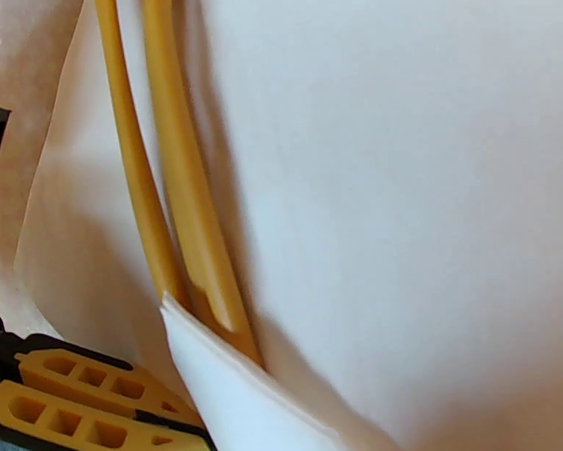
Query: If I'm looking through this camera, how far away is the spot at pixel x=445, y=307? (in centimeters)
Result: roughly 7.4 centimeters
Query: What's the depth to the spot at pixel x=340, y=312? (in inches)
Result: roughly 3.5 inches
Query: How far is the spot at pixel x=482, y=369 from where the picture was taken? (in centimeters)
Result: roughly 7.1 centimeters
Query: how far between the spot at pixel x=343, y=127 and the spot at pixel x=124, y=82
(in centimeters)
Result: roughly 5.7 centimeters
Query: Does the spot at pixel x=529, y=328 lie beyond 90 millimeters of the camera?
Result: no
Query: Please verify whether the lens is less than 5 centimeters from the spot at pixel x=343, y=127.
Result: no
